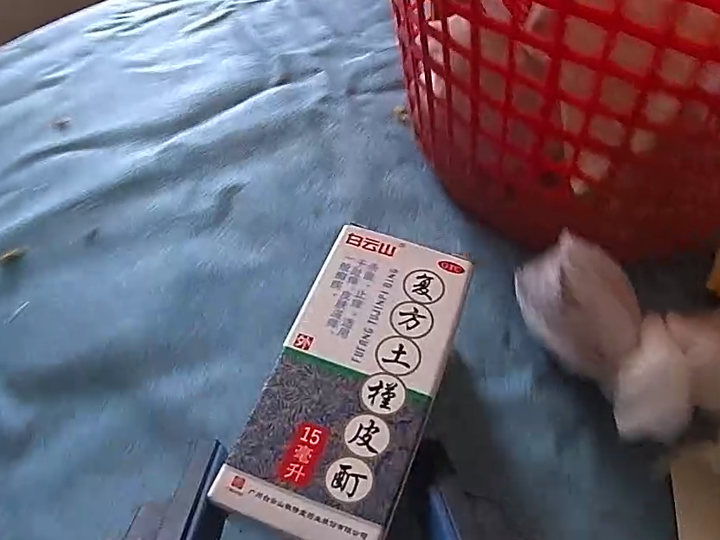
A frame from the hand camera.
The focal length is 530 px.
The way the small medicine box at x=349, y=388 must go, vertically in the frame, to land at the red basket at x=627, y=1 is up.
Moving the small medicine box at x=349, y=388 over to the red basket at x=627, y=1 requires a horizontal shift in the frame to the right.
